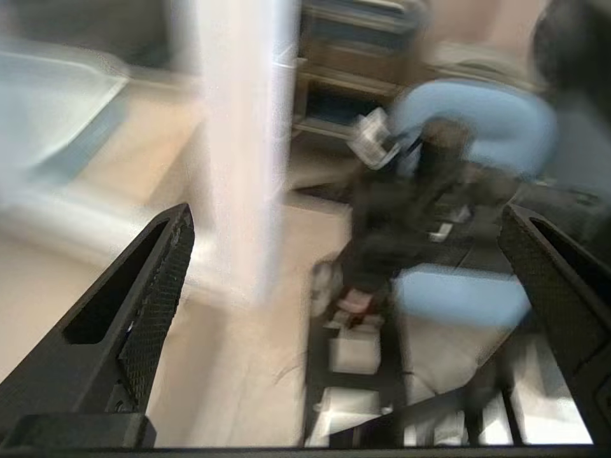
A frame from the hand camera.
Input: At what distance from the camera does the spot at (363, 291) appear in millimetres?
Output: 614
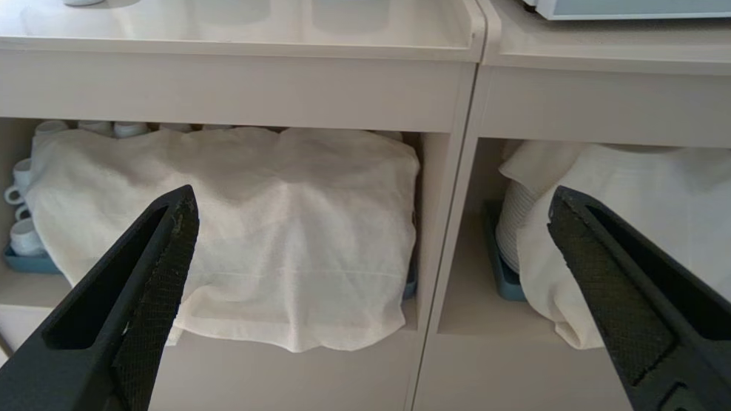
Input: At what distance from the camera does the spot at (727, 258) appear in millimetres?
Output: 790
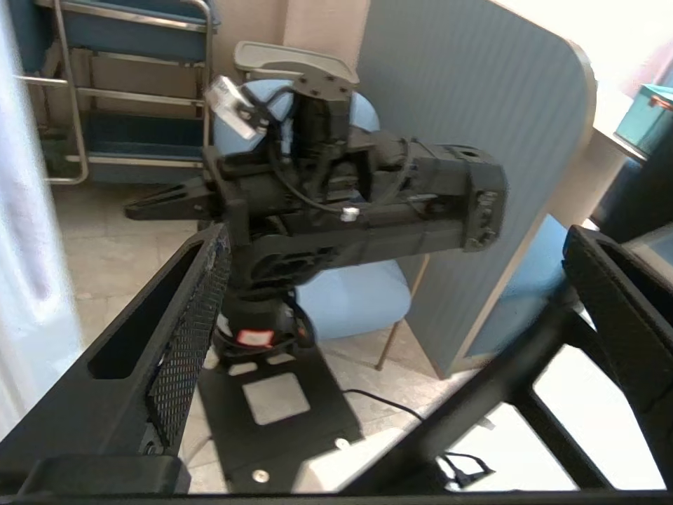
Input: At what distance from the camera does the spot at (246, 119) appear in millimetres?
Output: 387
